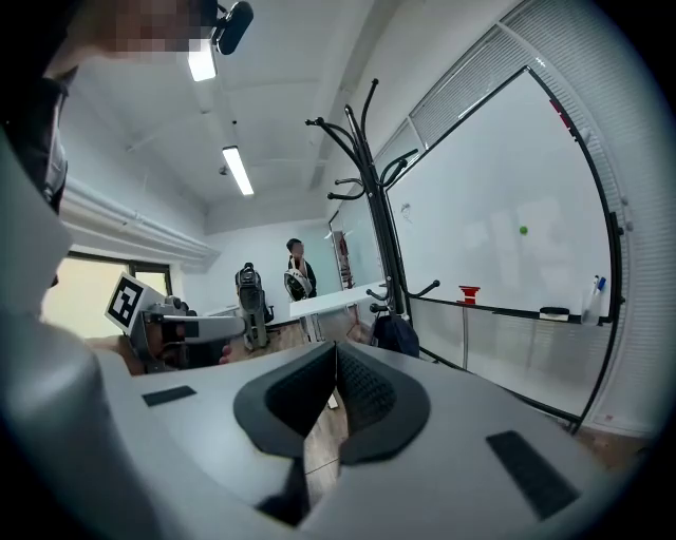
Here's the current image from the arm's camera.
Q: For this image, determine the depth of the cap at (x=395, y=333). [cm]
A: About 35.6 centimetres.
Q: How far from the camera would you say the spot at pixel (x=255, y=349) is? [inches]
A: About 105.5 inches.
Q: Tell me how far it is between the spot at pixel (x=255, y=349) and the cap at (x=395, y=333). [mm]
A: About 3258 millimetres.
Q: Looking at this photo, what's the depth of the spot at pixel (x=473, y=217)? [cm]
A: About 59.2 centimetres.
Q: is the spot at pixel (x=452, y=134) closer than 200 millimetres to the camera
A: No.
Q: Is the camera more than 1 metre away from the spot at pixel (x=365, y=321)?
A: Yes.
